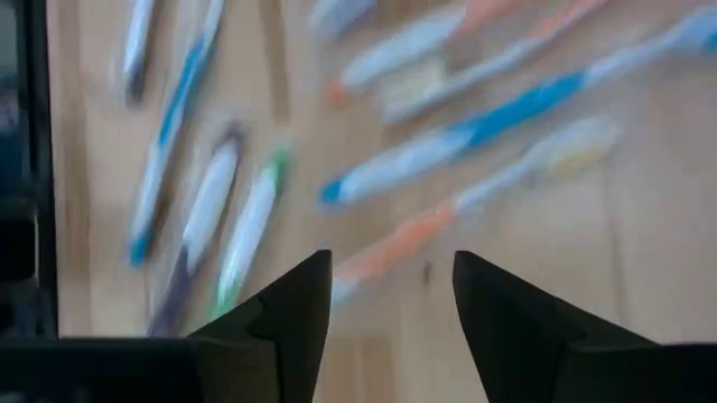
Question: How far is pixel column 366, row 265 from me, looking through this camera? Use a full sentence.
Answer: Pixel column 366, row 265 appears at a camera distance of 15.9 cm.

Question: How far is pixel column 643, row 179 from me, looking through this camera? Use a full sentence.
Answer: Pixel column 643, row 179 appears at a camera distance of 13.8 cm.

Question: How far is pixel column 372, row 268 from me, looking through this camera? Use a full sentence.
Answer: Pixel column 372, row 268 appears at a camera distance of 15.9 cm.

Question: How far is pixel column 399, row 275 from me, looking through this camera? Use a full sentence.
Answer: Pixel column 399, row 275 appears at a camera distance of 15.6 cm.

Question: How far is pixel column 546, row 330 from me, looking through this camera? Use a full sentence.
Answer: Pixel column 546, row 330 appears at a camera distance of 6.2 cm.

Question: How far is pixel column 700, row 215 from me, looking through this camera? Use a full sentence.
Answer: Pixel column 700, row 215 appears at a camera distance of 13.5 cm.

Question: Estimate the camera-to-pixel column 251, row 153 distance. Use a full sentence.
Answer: The distance between the lens and pixel column 251, row 153 is 17.2 cm.

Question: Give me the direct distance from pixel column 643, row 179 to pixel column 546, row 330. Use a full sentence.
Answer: From pixel column 643, row 179 to pixel column 546, row 330 it is 11.2 cm.

